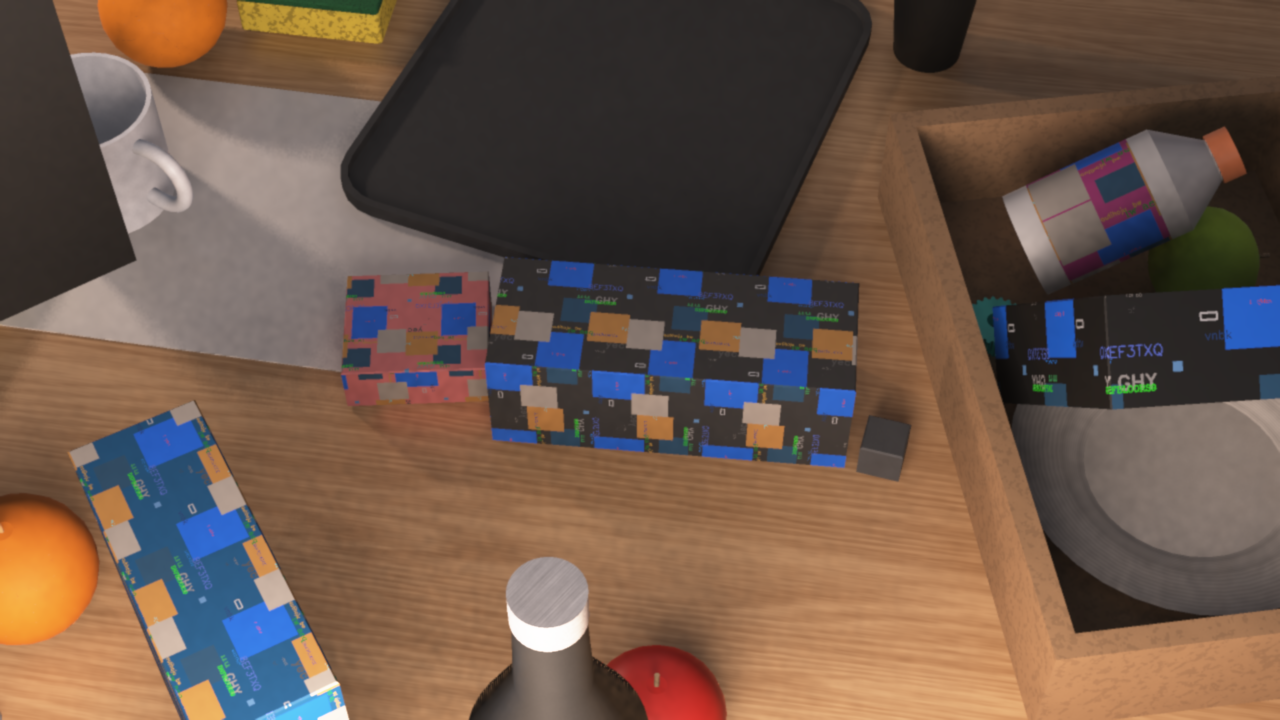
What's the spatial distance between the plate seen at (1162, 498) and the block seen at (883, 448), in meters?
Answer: 0.160 meters
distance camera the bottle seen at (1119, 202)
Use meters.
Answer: 1.069 meters
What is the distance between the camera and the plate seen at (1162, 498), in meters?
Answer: 1.059 meters
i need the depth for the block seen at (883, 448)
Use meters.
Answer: 1.059 meters
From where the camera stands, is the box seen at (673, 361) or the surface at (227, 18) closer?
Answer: the box seen at (673, 361)
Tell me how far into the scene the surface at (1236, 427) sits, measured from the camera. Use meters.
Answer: 1.090 meters
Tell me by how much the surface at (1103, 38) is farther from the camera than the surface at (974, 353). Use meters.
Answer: 0.264 meters
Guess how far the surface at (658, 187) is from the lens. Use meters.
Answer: 1.209 meters
